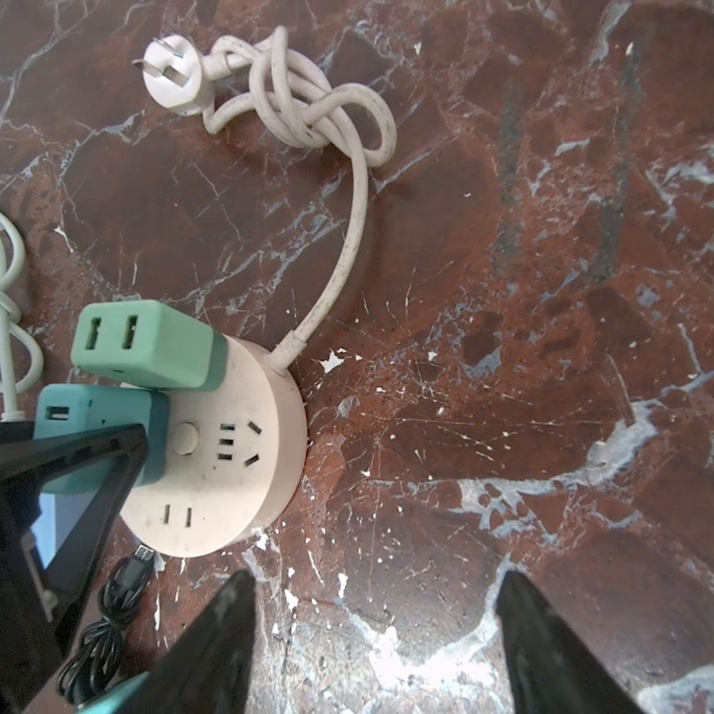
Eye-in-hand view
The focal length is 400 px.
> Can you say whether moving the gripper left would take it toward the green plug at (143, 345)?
Yes
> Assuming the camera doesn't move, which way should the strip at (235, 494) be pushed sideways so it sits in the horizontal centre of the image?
Right
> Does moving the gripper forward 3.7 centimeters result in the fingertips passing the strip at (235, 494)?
No
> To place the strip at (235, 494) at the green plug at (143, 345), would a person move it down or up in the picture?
Up
